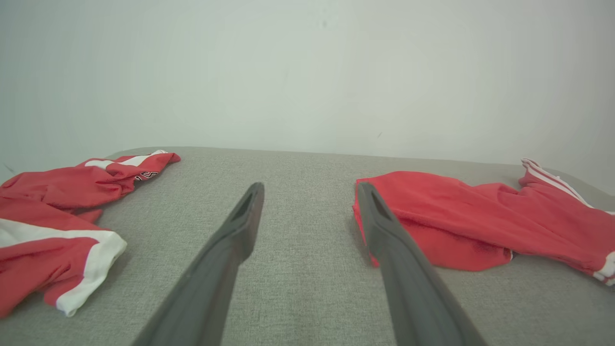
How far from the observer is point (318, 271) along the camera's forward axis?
0.221m

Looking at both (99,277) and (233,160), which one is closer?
(99,277)

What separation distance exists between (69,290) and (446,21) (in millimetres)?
783

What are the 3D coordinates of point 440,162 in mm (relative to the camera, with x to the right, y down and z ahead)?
(289, -50, 501)

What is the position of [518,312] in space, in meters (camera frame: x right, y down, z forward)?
(0.195, 0.117, 0.205)

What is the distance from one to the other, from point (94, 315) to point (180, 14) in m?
0.581

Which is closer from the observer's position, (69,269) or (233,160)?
(69,269)

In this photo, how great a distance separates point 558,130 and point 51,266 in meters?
1.112

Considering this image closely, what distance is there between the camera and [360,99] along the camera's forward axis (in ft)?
1.974

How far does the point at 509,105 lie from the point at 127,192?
2.950 feet

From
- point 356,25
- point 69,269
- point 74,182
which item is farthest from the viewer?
point 356,25

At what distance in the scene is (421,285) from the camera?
0.064 m

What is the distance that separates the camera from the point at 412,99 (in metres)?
0.610

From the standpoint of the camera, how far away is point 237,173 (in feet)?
1.206

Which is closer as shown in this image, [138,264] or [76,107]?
[138,264]

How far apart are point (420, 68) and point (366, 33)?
16.4cm

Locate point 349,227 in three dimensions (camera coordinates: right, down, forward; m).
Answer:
(0.049, 0.049, 0.272)

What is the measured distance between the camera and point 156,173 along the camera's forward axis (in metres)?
0.349

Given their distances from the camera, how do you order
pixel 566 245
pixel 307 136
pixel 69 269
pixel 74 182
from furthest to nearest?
pixel 307 136 > pixel 74 182 > pixel 566 245 > pixel 69 269

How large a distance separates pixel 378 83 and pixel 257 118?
32.3 cm

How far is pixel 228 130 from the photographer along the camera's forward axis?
2.017ft

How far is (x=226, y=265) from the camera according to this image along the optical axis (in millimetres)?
72

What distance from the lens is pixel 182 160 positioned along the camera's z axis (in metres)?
0.398
